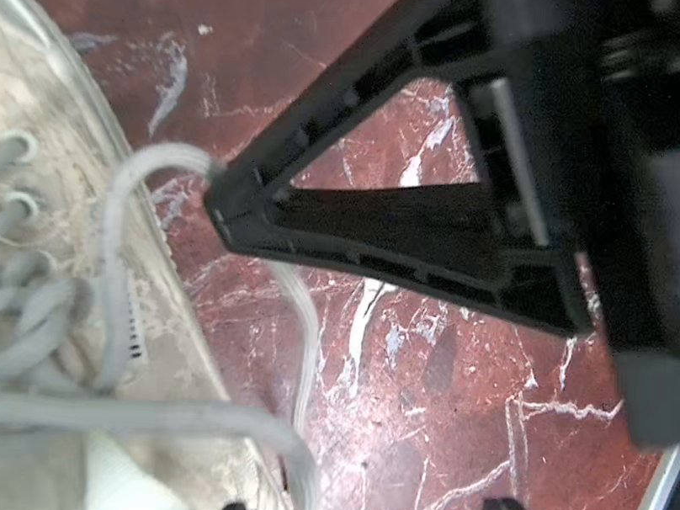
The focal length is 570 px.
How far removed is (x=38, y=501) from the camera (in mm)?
136

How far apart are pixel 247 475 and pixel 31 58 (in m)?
0.121

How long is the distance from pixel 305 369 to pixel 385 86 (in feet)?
0.495

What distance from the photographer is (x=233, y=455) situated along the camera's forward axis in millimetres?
152

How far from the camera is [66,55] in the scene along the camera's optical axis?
0.166 metres

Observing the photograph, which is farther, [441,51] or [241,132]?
[241,132]

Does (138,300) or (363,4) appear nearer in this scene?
(138,300)

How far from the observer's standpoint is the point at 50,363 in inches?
5.17

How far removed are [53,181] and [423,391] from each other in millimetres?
163

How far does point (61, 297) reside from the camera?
5.23 inches

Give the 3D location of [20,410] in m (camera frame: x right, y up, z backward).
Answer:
(-0.068, -0.030, -0.128)

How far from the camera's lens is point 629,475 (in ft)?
0.955

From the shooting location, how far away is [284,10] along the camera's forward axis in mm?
238

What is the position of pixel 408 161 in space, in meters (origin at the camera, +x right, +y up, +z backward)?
(0.032, 0.041, -0.256)

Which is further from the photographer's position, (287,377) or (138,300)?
(287,377)

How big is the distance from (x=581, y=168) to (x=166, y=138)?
167 millimetres

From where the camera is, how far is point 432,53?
0.277 ft
